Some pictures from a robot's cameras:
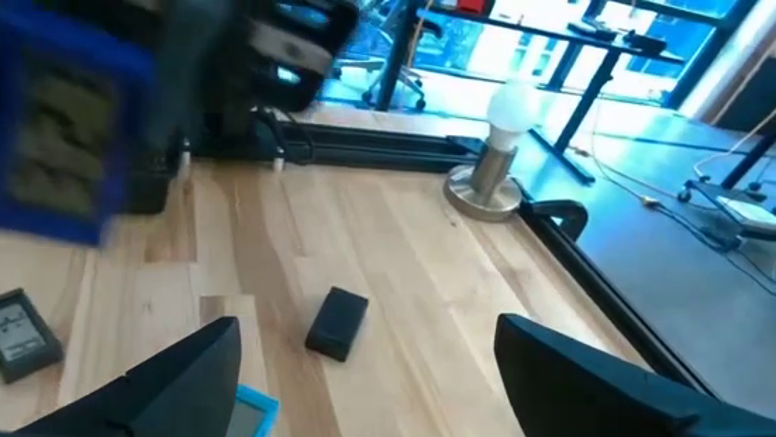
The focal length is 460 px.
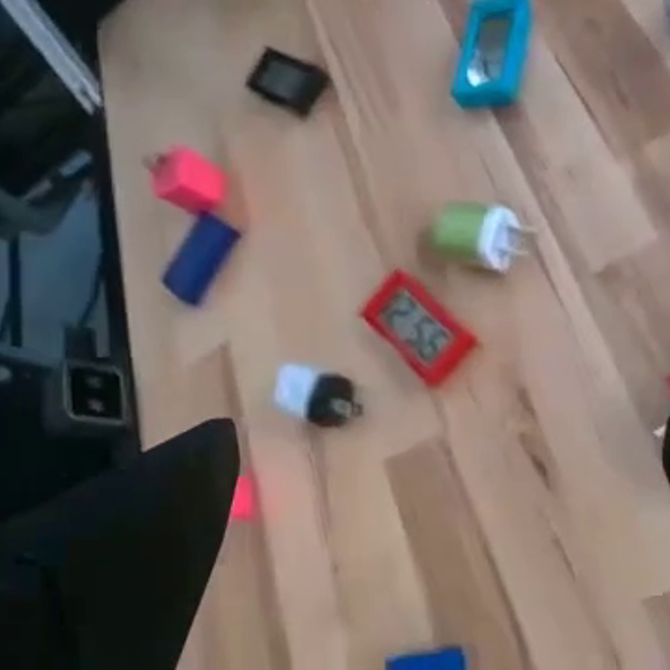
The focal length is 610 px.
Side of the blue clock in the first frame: left.
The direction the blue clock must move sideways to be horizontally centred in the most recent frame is left.
